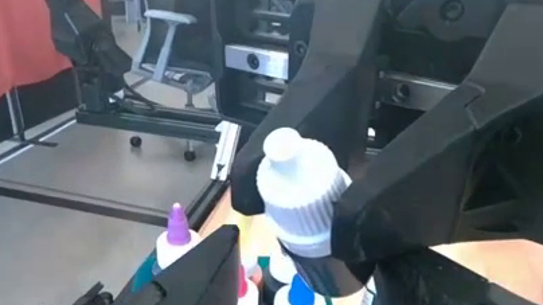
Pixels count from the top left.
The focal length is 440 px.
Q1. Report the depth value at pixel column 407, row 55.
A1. 15.1 cm

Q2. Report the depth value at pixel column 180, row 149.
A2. 275.5 cm

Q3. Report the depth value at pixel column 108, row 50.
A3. 63.9 cm

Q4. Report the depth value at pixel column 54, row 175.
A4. 230.1 cm

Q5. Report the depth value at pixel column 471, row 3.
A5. 13.5 cm

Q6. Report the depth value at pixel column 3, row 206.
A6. 197.7 cm

